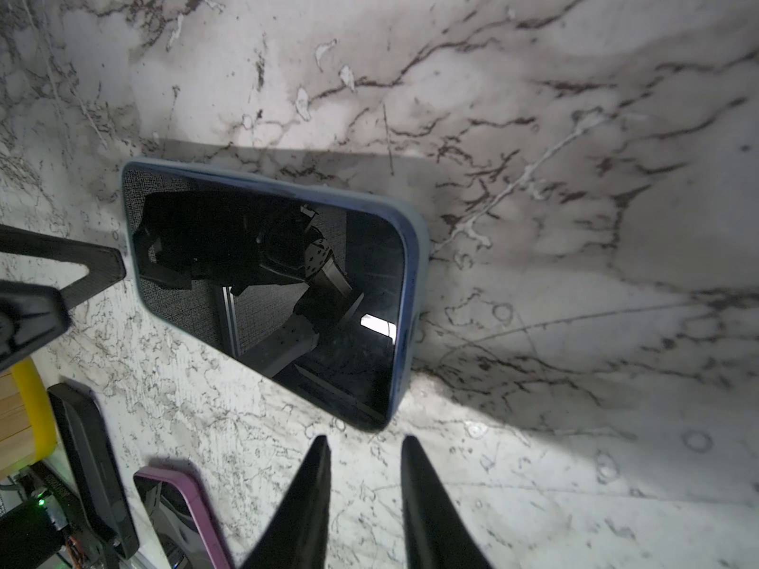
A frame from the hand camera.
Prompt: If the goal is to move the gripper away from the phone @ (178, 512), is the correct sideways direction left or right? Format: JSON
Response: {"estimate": "right"}

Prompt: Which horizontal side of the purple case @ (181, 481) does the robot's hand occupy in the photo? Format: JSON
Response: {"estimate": "right"}

